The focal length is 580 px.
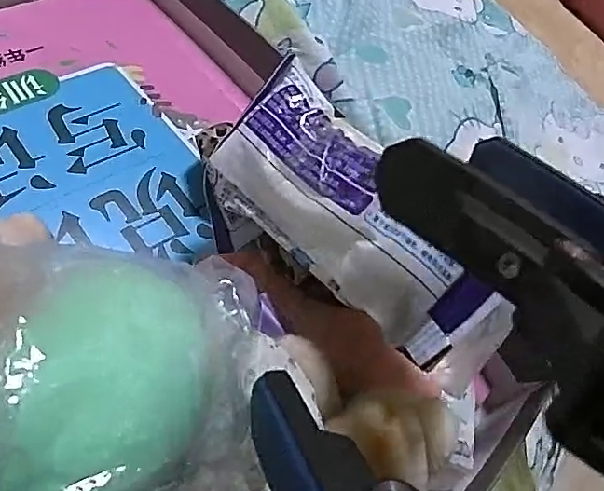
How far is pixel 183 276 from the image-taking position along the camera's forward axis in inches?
4.46

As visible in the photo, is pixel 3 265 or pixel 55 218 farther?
pixel 55 218

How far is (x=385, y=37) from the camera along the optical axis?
358mm

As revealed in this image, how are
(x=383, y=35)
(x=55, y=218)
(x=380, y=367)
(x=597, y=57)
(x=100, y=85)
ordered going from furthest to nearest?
(x=597, y=57) → (x=383, y=35) → (x=100, y=85) → (x=55, y=218) → (x=380, y=367)

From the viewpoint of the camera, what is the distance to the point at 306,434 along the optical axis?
95 mm

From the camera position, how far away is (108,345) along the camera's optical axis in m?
0.094

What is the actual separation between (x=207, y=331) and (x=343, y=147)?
0.074m

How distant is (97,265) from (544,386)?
0.626 ft

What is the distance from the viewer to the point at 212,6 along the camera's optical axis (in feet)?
0.878

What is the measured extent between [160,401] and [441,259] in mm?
76

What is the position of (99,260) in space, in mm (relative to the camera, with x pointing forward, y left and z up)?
(105, 39, -3)

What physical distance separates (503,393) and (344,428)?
11.8cm

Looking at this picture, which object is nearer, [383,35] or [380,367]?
[380,367]

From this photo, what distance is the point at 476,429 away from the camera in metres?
0.225

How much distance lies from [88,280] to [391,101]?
0.254m

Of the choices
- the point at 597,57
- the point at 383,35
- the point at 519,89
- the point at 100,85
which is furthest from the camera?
the point at 597,57

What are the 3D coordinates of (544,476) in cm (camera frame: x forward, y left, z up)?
(24.9, -12.7, -10.9)

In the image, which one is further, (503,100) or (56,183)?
(503,100)

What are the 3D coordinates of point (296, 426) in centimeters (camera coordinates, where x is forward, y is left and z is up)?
(9.7, 0.0, -3.1)

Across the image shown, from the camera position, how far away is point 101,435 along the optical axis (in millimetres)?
87

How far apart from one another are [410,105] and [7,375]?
0.936 feet

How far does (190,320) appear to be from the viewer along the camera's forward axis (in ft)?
0.346

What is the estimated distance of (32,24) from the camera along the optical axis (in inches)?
9.52
